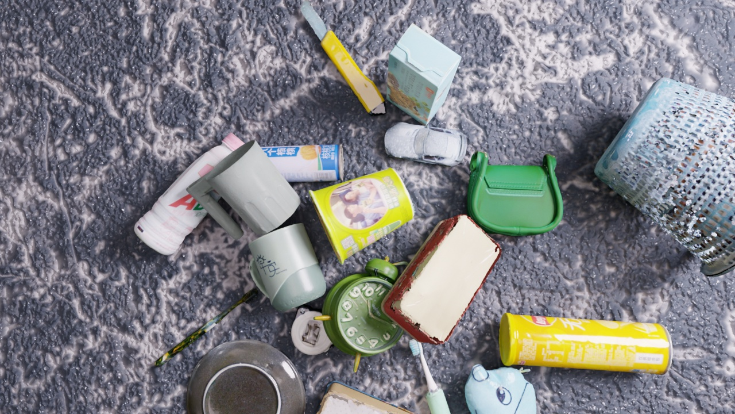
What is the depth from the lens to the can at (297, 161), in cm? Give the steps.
Opposite edges: (263, 151), (342, 149)
Actual size across the view ≈ 11.5 cm
Apparent size = sqrt((342 - 263)^2 + (151 - 149)^2) = 79 px
Focal length ≈ 530 px
Distance = focal length * actual size / apparent size = 530 * 11.5 / 79 = 77.2 cm
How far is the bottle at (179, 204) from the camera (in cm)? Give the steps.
Opposite edges: (242, 141), (147, 246)
Actual size across the view ≈ 20.6 cm
Apparent size = sqrt((242 - 147)^2 + (246 - 141)^2) = 142 px
Distance = focal length * actual size / apparent size = 530 * 20.6 / 142 = 76.9 cm
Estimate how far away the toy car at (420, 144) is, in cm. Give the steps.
Opposite edges: (384, 137), (466, 150)
Actual size across the view ≈ 12.2 cm
Apparent size = sqrt((466 - 384)^2 + (150 - 137)^2) = 83 px
Distance = focal length * actual size / apparent size = 530 * 12.2 / 83 = 77.9 cm
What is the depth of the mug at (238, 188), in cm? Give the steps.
Opposite edges: (219, 161), (274, 230)
Actual size across the view ≈ 11.9 cm
Apparent size = sqrt((274 - 219)^2 + (230 - 161)^2) = 88 px
Distance = focal length * actual size / apparent size = 530 * 11.9 / 88 = 71.7 cm
